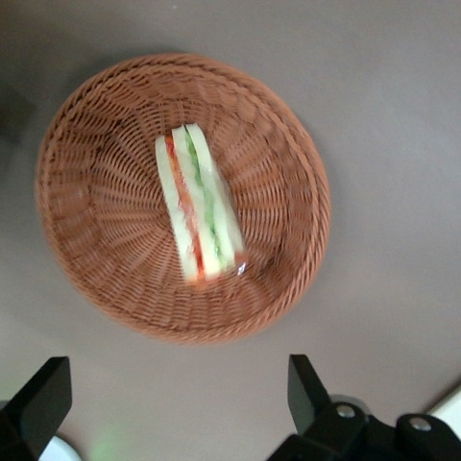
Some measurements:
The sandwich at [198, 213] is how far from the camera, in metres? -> 0.294 metres
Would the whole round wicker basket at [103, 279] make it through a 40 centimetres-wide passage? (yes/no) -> yes
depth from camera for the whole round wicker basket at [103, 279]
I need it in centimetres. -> 41.2 centimetres
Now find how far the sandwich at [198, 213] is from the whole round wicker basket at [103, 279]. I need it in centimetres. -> 17.8 centimetres
